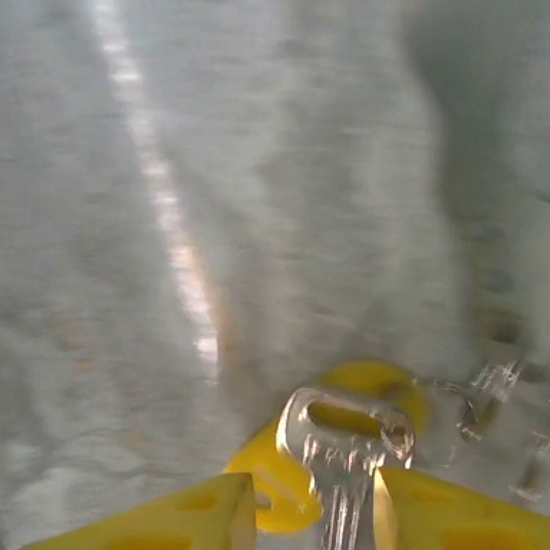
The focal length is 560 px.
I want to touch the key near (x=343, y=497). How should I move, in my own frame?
0.2 in to the right, 0.7 in down, 0.6 in forward

